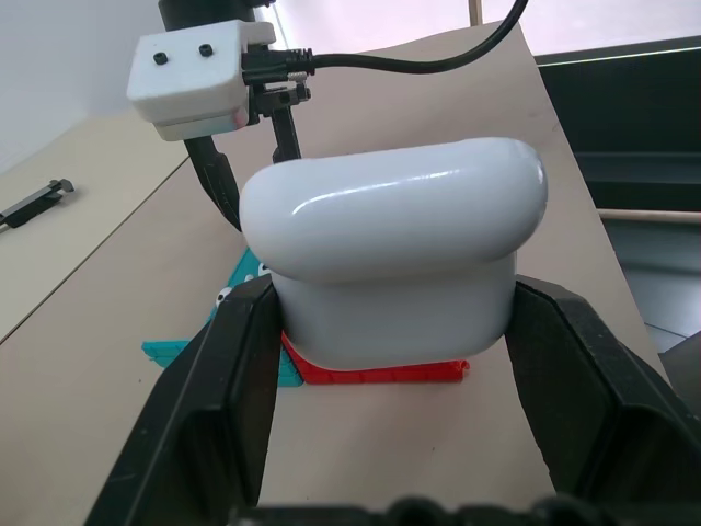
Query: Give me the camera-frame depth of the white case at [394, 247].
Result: around 7.0 centimetres
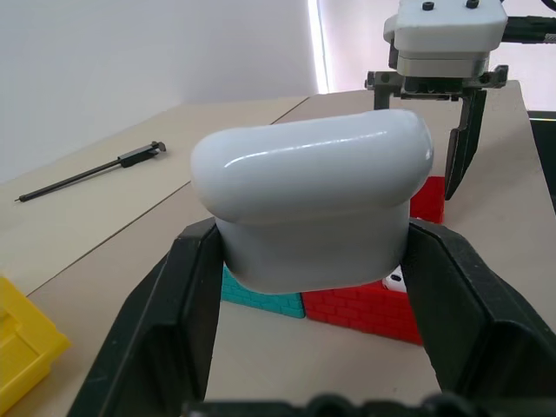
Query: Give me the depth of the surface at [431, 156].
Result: around 7.1 centimetres
